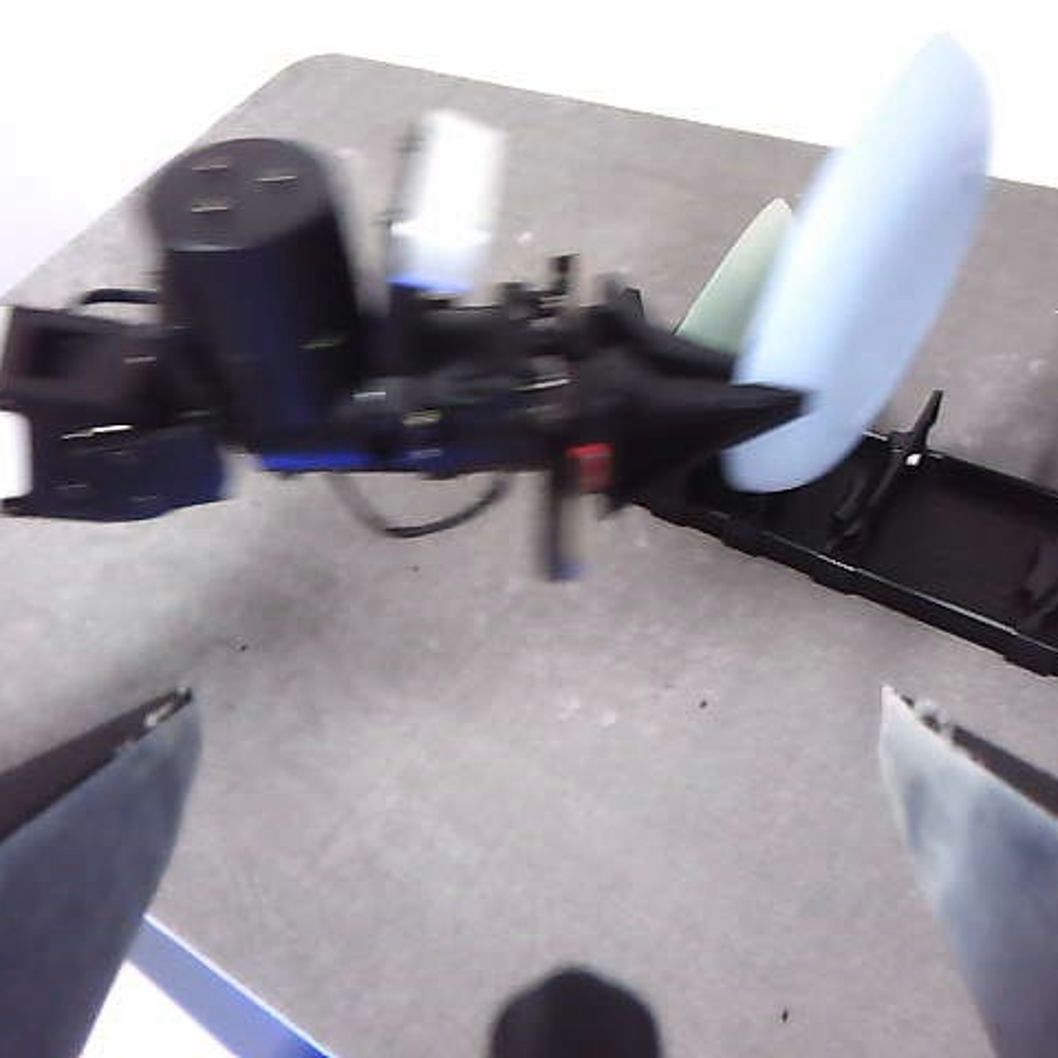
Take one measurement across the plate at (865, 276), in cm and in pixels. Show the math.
Physical size ≈ 19.4 cm
Edges: (759, 492), (964, 47)
Size in the image = sqrt((964 - 759)^2 + (492 - 47)^2) = 490 px
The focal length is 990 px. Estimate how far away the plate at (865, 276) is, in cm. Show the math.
Depth = focal length * physical size / size in the image = 990 * 19.4 / 490 = 39.2 cm
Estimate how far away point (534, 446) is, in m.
0.373
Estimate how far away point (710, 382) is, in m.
0.391
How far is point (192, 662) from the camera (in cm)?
64.4
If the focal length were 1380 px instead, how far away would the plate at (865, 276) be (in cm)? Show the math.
Depth = focal length * physical size / size in the image = 1380 * 19.4 / 490 = 54.6 cm
